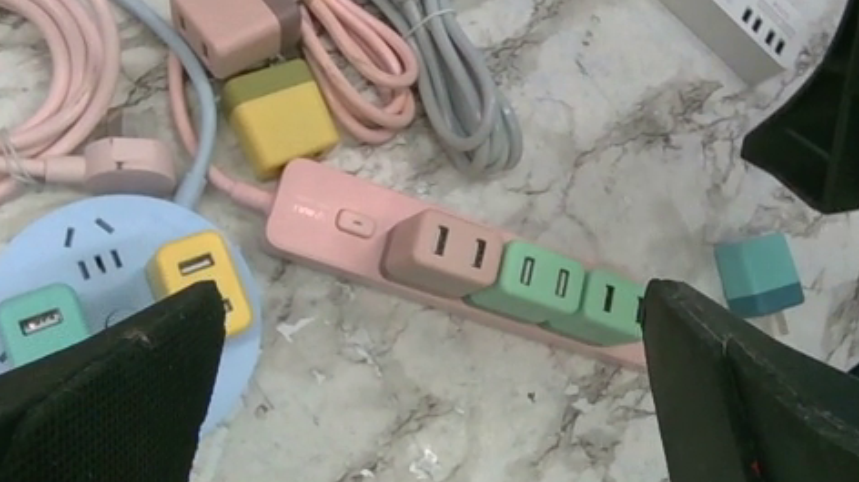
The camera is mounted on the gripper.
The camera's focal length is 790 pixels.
If tape were laid horizontally from the left edge of the picture, which would it reach only using more tape, the pink power strip or the round blue socket hub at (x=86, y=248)? Answer in JSON.
=> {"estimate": "the pink power strip"}
If objects were handed over in order from the top of the image to the bottom, which of the pink power strip or the yellow adapter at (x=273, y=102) would be handed over last? Answer in JSON.
=> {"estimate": "the pink power strip"}
Hit the yellow adapter from its right side, as seen in the image: would it move toward the picture's middle? Answer in JSON.
=> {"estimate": "no"}
Wiping the photo from its left edge toward its right edge, which gets reached sooner, the round blue socket hub or the yellow adapter? Answer in JSON.
=> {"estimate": "the round blue socket hub"}
